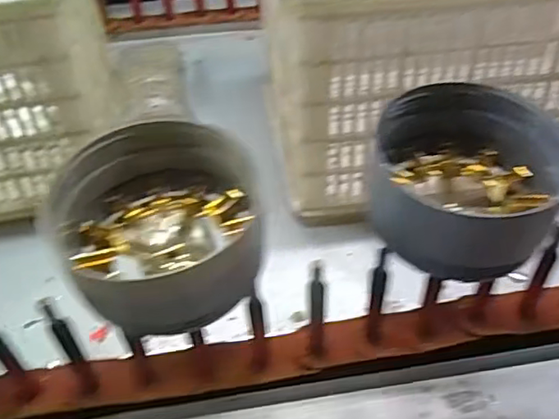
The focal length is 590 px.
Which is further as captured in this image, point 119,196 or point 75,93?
point 75,93

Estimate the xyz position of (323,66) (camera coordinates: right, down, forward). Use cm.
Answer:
(4.1, -13.5, 56.1)

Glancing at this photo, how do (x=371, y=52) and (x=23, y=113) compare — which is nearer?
(x=371, y=52)

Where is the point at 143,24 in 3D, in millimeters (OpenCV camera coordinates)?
(-229, -313, 1016)

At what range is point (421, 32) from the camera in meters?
0.562

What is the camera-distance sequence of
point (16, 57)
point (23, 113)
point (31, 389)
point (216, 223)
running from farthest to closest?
point (23, 113) → point (16, 57) → point (31, 389) → point (216, 223)

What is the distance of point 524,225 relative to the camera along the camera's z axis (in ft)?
1.289

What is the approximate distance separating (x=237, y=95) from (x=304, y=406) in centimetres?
48.9

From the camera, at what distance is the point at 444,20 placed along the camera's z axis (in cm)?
55.6

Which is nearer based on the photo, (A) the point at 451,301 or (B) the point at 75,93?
(A) the point at 451,301

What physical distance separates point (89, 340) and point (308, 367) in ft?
0.634

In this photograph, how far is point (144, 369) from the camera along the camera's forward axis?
533mm

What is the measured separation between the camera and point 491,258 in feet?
1.304

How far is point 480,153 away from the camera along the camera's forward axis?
18.59 inches

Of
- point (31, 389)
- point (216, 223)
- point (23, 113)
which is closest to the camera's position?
point (216, 223)

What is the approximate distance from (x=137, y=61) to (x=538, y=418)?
0.708 metres

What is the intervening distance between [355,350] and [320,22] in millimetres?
302

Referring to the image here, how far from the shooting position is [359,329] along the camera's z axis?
546mm

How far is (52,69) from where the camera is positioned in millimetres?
605

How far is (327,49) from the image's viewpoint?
21.67 inches

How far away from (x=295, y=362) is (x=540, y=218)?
0.849ft

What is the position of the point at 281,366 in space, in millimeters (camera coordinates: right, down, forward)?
(2, 146, 545)

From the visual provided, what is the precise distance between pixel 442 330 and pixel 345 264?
12.2cm
